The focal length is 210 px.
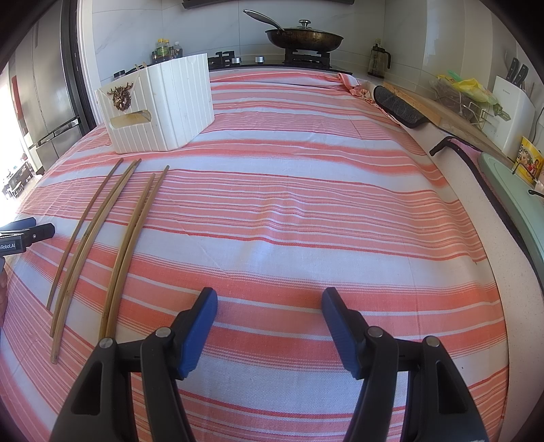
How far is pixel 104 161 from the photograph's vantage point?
0.823 ft

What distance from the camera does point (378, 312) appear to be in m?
0.111

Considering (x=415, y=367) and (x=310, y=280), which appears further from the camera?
(x=310, y=280)

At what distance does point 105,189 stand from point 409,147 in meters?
0.434

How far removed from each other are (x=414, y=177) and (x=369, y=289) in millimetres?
157

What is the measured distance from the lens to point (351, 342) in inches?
2.76

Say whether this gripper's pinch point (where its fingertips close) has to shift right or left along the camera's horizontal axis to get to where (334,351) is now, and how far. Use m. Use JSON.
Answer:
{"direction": "right", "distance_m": 0.036}

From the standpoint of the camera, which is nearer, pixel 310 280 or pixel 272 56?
pixel 310 280

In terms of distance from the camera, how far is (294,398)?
83 mm

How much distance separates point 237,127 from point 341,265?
9.71 inches

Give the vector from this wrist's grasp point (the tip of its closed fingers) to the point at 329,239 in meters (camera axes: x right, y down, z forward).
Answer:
(0.044, -0.033, 0.018)

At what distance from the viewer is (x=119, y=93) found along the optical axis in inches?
6.82

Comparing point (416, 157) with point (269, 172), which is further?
point (416, 157)

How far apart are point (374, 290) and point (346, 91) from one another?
1.982 feet

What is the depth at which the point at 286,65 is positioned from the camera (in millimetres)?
562

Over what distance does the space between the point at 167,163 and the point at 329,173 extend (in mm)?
186

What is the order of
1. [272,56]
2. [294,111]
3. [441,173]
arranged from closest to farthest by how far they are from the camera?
[441,173] → [294,111] → [272,56]

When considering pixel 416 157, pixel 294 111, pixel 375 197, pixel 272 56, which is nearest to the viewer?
pixel 375 197

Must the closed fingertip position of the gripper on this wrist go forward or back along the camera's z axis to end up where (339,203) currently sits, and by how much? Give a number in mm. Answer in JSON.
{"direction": "forward", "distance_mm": 42}

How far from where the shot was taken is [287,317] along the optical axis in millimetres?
113

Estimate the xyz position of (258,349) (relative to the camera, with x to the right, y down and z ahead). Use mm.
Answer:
(-5, 62, 102)

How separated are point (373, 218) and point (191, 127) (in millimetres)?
255

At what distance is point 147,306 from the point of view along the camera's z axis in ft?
0.375

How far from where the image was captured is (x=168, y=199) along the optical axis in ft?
0.592

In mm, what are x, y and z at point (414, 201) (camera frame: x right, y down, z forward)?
(148, -34, 172)

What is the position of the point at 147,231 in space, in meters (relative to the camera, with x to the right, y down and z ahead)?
(-0.101, -0.003, 0.155)

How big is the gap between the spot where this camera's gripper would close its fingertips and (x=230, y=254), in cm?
3.7
